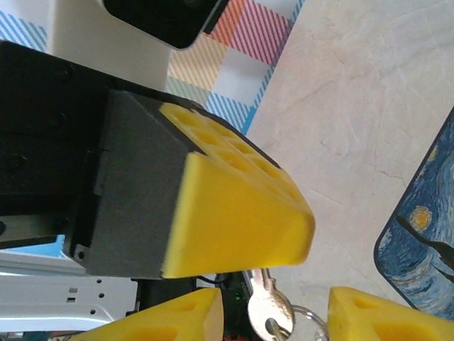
**Say whether the thin key at 268,304 is less than 30 millimetres from the pincer tips. Write 1 for yes and 0 for no.**
1

